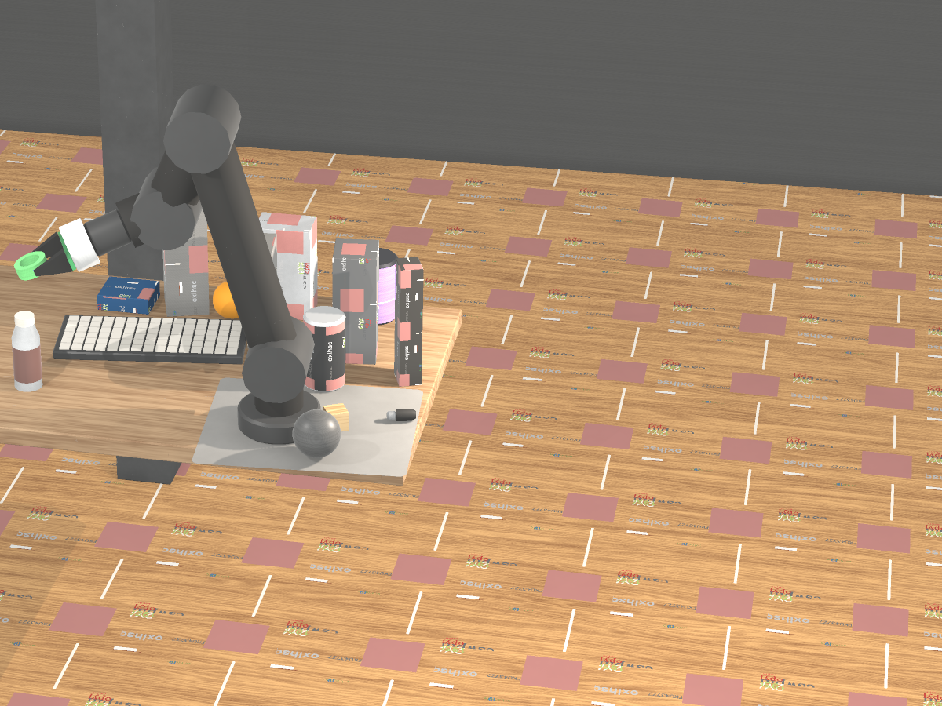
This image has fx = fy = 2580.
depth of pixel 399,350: 401 centimeters.
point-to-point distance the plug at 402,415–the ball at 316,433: 19 centimeters.
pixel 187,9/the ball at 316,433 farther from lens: Pixel 187,9.
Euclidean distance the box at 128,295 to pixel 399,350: 51 centimeters.
